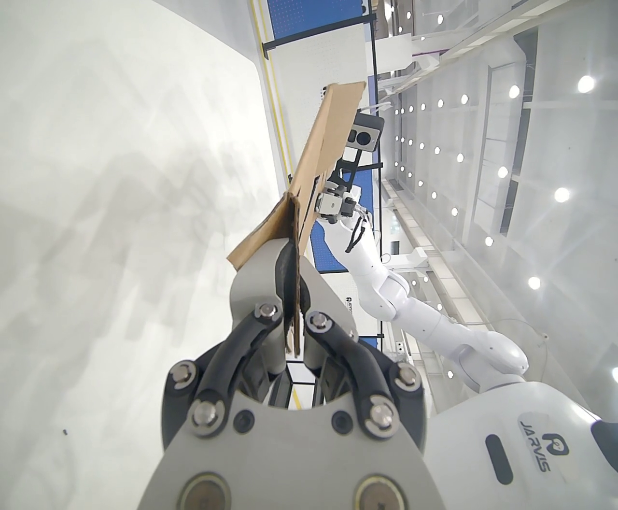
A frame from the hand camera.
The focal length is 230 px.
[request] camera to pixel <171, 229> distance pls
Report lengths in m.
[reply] Roughly 0.251 metres.
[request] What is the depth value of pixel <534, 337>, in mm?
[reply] 3492 millimetres or so.
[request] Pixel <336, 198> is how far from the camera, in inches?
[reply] It's roughly 10.5 inches from the lens.
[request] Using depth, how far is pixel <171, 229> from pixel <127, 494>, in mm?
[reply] It comes to 244 millimetres.
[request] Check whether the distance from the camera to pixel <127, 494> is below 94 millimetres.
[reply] no
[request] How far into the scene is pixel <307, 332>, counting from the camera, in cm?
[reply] 8.5 centimetres, roughly.
